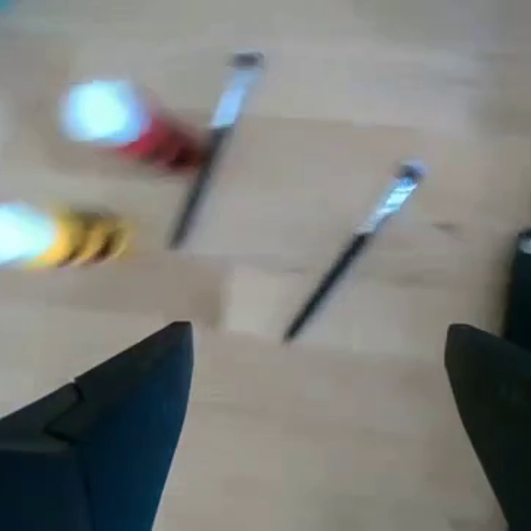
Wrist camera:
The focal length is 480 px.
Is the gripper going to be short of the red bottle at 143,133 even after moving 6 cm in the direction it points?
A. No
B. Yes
B

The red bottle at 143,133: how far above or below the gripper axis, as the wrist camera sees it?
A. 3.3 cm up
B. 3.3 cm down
A

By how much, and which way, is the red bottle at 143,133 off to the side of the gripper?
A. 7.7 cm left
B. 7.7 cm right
A

